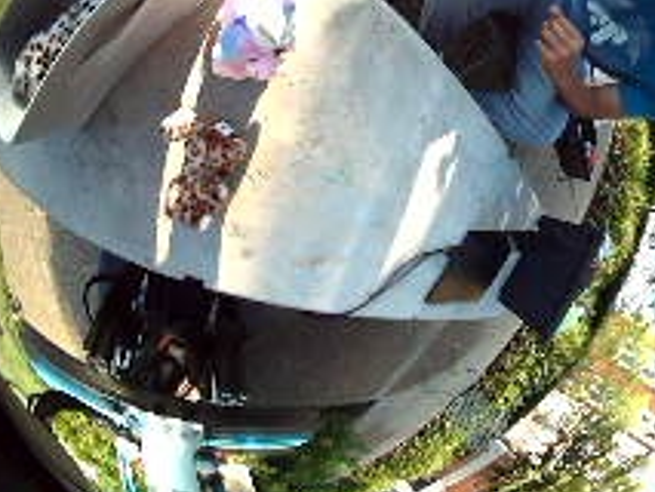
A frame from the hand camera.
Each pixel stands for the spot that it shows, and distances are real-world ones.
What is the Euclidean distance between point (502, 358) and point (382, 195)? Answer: ~474.1 centimetres
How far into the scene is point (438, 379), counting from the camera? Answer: ~258.2 centimetres
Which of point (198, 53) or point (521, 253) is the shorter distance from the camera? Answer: point (198, 53)
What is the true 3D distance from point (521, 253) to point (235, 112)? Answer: ~112.1 centimetres
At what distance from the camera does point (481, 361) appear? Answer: ~305.7 centimetres
